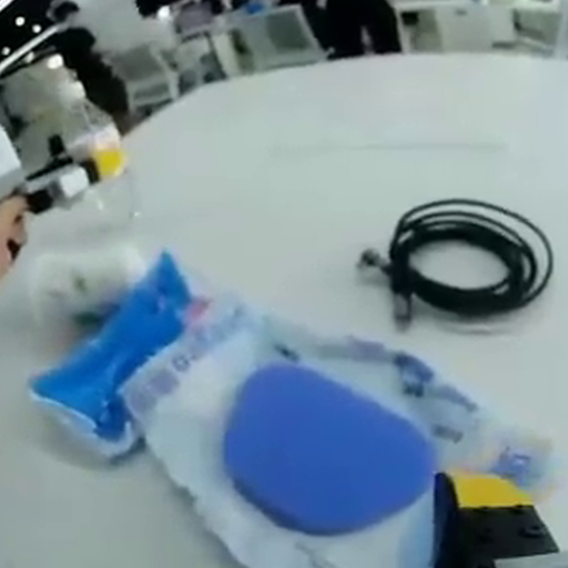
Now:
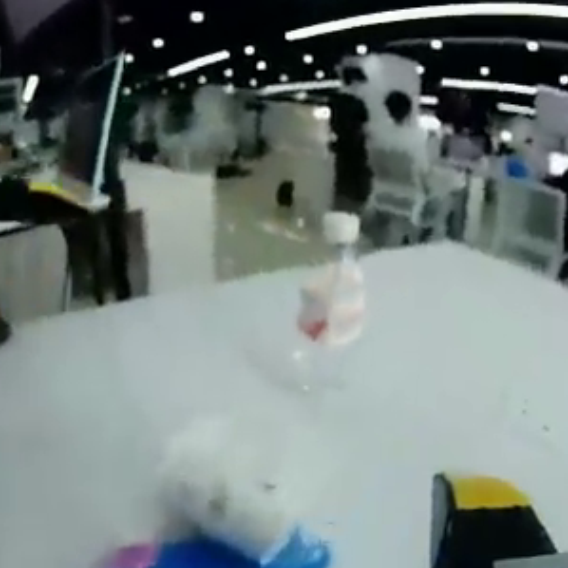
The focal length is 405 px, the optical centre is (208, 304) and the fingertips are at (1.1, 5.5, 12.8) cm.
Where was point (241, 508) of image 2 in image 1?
[94, 276]
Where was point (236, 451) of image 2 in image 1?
[72, 252]
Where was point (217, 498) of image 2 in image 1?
[76, 281]
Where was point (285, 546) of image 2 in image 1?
[143, 278]
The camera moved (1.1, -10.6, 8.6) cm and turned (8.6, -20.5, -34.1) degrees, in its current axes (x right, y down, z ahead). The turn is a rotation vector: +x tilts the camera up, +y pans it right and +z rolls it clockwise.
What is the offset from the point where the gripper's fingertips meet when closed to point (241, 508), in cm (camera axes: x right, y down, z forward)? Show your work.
Match in image 1: (94, 276)
Lens distortion: too large to triangulate
Depth by eye ~ 20.3 cm
Right of the camera ~ 1.8 cm
Down from the camera ~ 11.4 cm
From the fingertips = (right, down, depth) - fingertips = (1.8, 11.4, 20.3) - (1.1, 5.5, 12.8) = (0.7, 5.9, 7.5) cm
Is that point where the fingertips would close? no
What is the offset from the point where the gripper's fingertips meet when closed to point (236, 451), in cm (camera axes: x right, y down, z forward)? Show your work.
Match in image 1: (72, 252)
Lens distortion: too large to triangulate
Depth by eye ~ 23.5 cm
Right of the camera ~ 1.7 cm
Down from the camera ~ 9.0 cm
From the fingertips = (right, down, depth) - fingertips = (1.7, 9.0, 23.5) - (1.1, 5.5, 12.8) = (0.6, 3.5, 10.7) cm
Is that point where the fingertips would close? no
